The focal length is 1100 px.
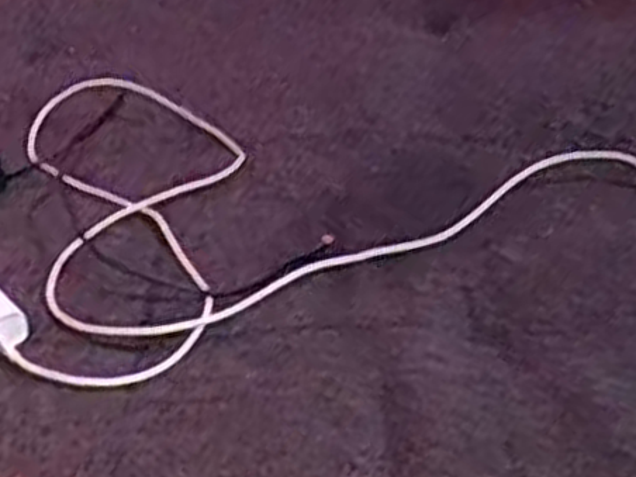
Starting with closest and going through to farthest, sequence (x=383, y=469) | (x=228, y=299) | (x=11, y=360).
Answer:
(x=383, y=469), (x=11, y=360), (x=228, y=299)

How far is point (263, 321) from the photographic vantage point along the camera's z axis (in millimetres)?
685

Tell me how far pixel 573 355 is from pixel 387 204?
1.580 ft

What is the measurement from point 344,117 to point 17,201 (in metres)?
0.383

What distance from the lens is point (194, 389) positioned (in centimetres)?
63.1

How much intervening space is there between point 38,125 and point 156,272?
10.62 inches

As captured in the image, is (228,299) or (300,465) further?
(228,299)

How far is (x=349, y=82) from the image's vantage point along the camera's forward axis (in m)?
1.124

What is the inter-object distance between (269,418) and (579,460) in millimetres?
163

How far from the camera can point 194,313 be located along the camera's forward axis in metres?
0.692

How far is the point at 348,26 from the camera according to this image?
1.068 meters

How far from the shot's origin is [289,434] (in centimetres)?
59.6

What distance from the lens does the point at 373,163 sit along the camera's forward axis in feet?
3.537

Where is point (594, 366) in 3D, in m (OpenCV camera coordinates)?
(0.156, 0.073, 0.642)

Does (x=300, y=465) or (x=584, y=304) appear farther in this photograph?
(x=584, y=304)

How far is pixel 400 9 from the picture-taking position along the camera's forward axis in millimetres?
1060

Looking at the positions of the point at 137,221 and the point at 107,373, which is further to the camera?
the point at 137,221

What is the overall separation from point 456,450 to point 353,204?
56.0cm

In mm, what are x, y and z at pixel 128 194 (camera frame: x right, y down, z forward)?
(-143, -33, 820)

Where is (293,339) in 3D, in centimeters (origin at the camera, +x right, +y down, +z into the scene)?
(-1.5, 6.1, 66.7)

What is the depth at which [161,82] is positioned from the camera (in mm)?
1100

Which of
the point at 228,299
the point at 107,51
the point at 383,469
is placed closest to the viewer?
the point at 383,469

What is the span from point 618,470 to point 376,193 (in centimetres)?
58.5
